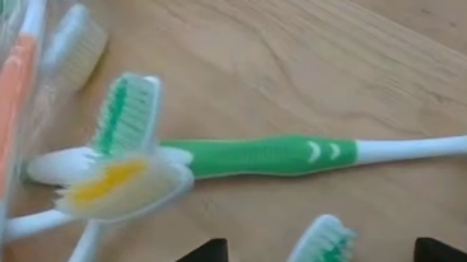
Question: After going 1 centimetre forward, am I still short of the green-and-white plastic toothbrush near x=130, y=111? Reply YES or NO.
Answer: YES

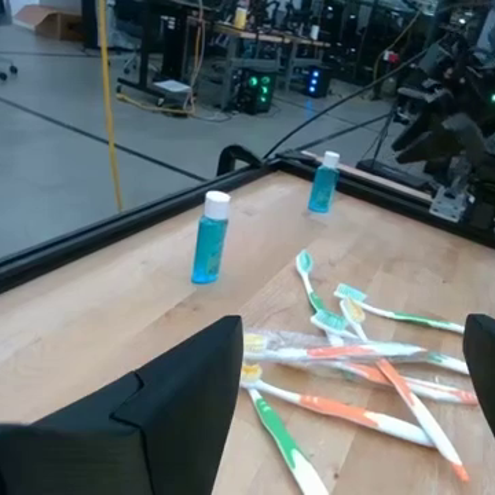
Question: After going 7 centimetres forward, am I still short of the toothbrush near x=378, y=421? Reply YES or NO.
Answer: YES

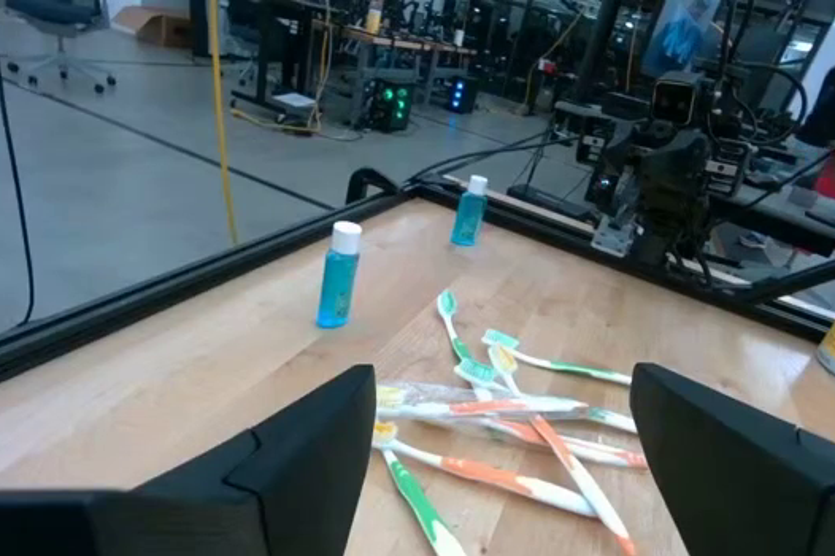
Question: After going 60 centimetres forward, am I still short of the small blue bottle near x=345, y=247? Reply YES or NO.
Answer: NO

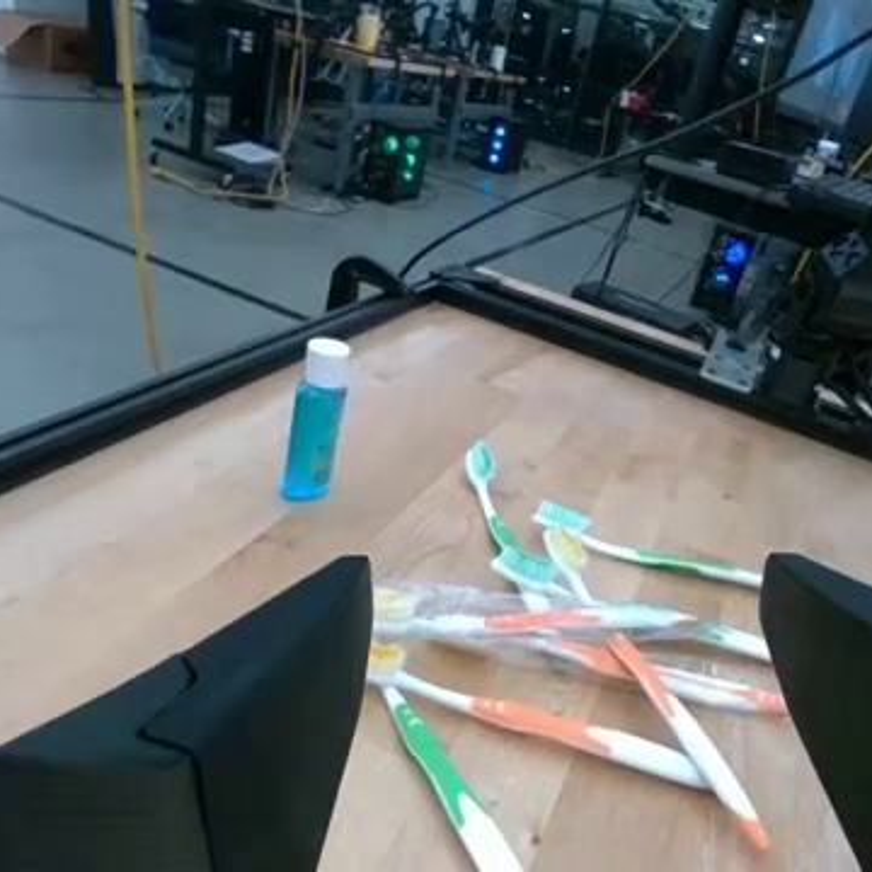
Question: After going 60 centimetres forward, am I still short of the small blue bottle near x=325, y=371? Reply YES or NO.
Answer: NO

